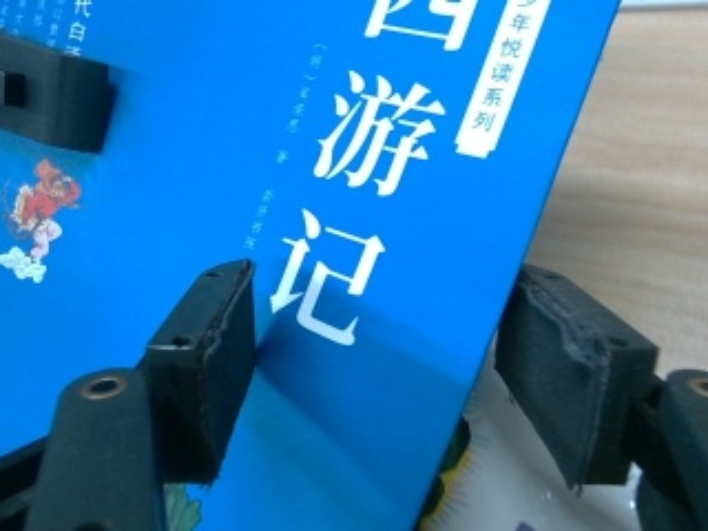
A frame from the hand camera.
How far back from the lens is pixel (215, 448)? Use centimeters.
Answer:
The camera is 6.9 cm from pixel (215, 448).
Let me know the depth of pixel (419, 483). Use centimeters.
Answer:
It's about 9.7 cm away.
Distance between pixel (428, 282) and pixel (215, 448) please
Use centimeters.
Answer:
It's about 5.3 cm.
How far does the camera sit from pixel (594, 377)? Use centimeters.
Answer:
Looks like 7.0 cm.
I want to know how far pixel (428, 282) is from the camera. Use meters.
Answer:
Maybe 0.101 m.
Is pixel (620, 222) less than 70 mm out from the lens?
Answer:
no
